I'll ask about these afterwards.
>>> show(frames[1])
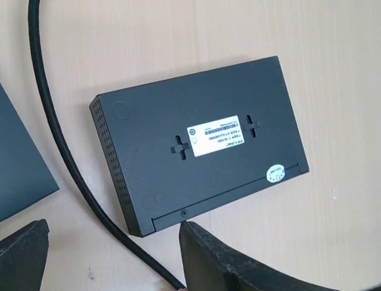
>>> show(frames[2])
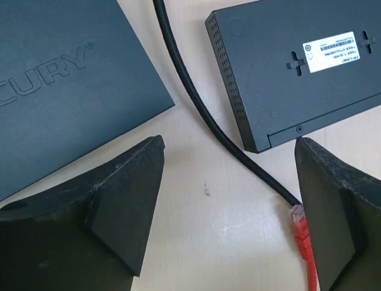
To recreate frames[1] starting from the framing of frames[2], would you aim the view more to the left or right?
right

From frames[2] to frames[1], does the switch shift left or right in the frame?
left

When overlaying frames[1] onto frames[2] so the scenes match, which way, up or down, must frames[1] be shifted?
up

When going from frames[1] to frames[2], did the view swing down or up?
down

